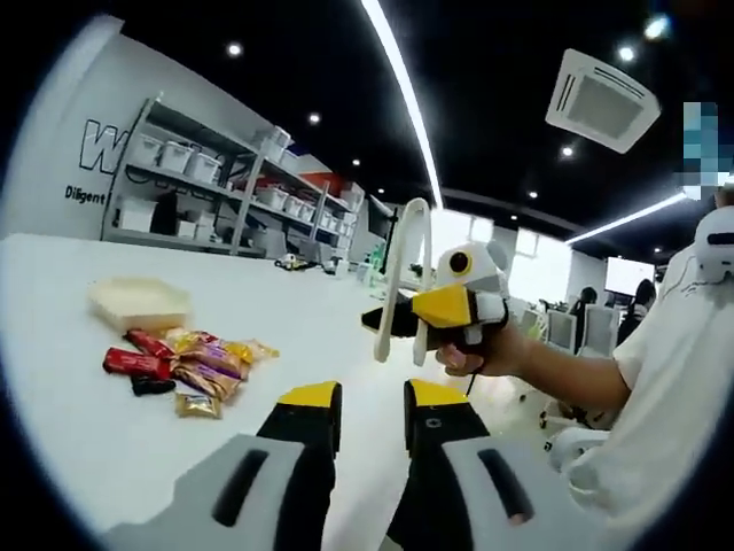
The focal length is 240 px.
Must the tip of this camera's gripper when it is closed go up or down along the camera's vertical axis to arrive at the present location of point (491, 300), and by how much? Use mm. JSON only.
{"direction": "up", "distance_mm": 31}

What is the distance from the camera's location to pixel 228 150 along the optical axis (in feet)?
7.349

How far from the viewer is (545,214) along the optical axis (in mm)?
3901

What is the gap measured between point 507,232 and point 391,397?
5.427 metres

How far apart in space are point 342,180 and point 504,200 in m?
3.393

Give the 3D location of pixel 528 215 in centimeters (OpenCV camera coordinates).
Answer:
(314.5, -120.9, 403.7)

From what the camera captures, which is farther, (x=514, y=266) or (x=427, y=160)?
(x=514, y=266)

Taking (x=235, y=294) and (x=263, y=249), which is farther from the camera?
(x=263, y=249)

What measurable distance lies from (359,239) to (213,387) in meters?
5.201

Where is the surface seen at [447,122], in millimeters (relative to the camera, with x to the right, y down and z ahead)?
(970, -1952, 2538)

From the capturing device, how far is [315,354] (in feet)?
1.196

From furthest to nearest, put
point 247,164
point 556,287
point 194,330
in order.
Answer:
point 556,287, point 247,164, point 194,330

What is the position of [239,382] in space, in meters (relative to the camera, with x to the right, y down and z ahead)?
(-0.142, 0.115, 0.213)

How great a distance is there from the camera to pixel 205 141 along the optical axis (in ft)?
6.312

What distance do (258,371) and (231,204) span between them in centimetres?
305.1

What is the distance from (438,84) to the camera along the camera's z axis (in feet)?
6.167

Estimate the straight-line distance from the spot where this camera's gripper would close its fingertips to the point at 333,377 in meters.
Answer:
0.208

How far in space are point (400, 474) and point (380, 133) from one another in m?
3.968

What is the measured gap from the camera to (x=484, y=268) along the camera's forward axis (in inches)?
9.10

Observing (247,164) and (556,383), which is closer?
(556,383)

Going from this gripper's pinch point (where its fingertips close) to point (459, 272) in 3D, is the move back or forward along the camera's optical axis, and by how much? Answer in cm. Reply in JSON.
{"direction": "forward", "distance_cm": 12.2}

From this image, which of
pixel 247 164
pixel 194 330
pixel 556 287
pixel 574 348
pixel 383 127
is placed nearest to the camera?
pixel 194 330

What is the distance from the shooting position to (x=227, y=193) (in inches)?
80.08

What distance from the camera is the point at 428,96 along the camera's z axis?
84.73 inches

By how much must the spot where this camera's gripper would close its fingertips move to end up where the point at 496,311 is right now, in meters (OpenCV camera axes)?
(0.100, -0.022, 0.048)

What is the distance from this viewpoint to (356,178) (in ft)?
17.184

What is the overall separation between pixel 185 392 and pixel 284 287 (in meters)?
0.673
